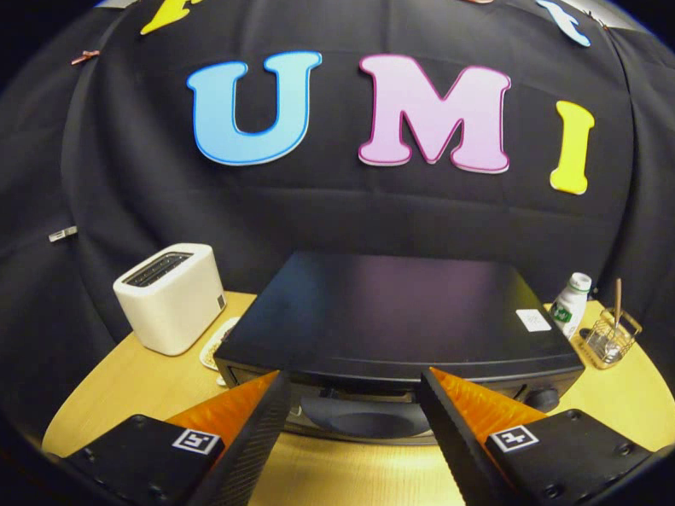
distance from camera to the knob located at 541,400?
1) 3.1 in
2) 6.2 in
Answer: 2
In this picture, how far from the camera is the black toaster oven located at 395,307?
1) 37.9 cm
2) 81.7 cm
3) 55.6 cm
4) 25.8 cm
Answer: 4
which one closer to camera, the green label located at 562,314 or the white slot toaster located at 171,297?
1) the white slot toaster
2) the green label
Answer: 2
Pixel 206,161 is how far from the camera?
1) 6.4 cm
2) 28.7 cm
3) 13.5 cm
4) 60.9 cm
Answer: 4
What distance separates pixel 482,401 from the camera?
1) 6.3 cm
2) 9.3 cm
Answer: 2
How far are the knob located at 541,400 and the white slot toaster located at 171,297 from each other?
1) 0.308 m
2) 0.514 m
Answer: 2
